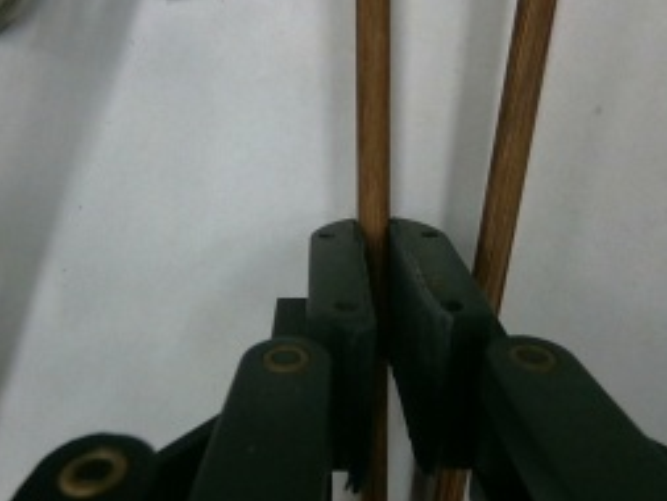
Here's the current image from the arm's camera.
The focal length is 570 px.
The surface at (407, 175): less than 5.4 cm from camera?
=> No.
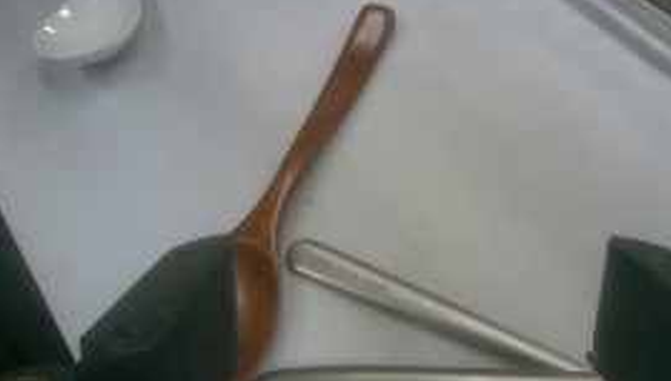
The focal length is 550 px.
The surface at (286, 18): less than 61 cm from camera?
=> Yes.
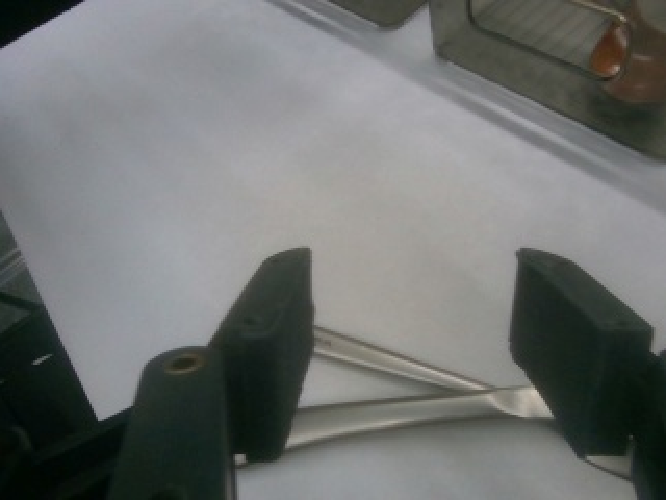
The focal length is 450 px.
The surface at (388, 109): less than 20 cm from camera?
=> No.
